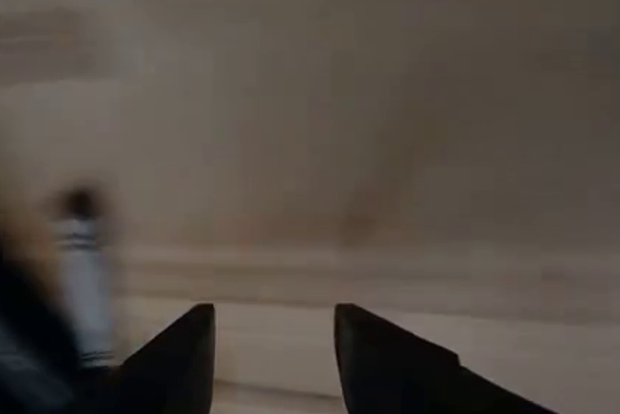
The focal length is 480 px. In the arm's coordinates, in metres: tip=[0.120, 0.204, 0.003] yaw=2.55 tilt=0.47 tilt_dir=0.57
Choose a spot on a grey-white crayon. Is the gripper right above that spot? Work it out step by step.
Grey-white crayon: at (82, 290)
Where the gripper would land: (291, 284)
Gap right in the image ≈ -0.058 m
Gap up in the image ≈ -0.011 m
Image right, in the arm's axes = (cos(yaw), sin(yaw)) = (cos(2.55), sin(2.55)) = (-0.830, 0.558)
Image up, in the arm's axes = (-sin(yaw), cos(yaw)) = (-0.558, -0.830)
Move = gap right × image right + gap up × image up = -0.058 × (-0.830, 0.558) + (-0.011) × (-0.558, -0.830) = (0.054, -0.023) m
New position = tip + move = (0.120, 0.204) + (0.054, -0.023) = (0.174, 0.181) m
Distance to move = √(0.054² + (-0.023)²) = 0.059 m
Lined up (within 0.02 m)? 0.059 ≥ 0.02, so no
